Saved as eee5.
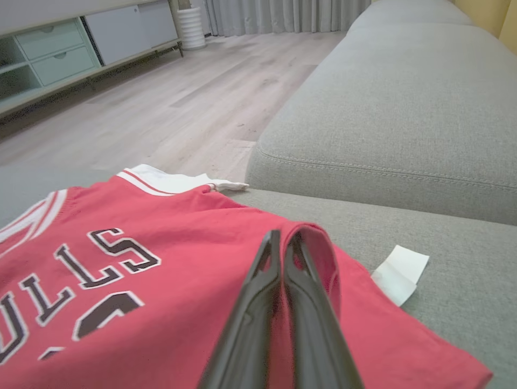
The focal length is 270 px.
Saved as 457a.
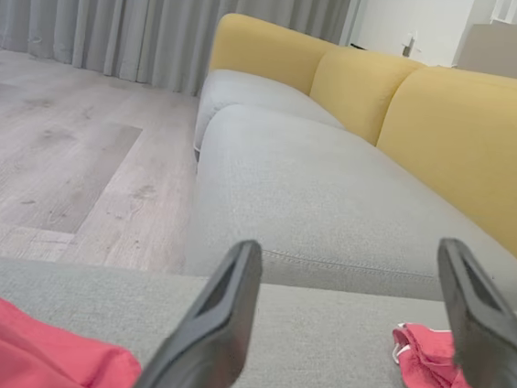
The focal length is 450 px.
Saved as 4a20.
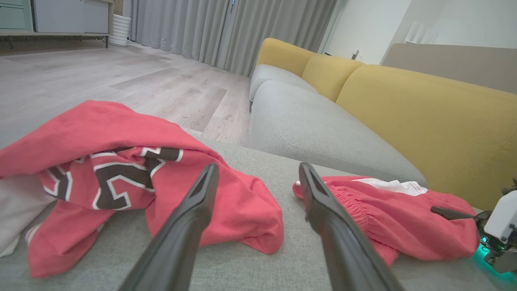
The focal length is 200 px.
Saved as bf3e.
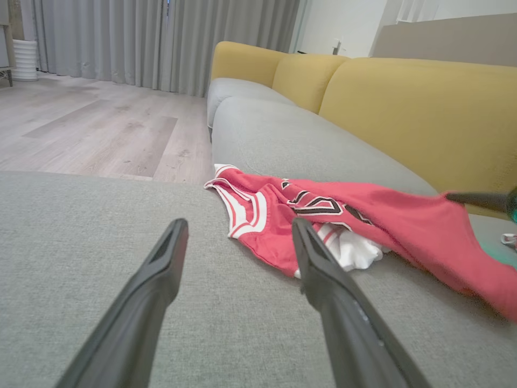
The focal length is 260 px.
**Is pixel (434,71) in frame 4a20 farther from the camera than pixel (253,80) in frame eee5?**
no

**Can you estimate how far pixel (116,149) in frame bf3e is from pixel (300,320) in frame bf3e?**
144.1 centimetres

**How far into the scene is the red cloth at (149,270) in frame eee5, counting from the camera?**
20.8 centimetres

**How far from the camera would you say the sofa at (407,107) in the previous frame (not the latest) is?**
89.6 centimetres

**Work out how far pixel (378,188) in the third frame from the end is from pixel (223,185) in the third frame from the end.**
29.9 centimetres

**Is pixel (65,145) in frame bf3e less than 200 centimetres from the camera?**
yes

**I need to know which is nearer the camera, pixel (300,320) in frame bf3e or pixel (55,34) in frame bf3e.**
pixel (300,320) in frame bf3e

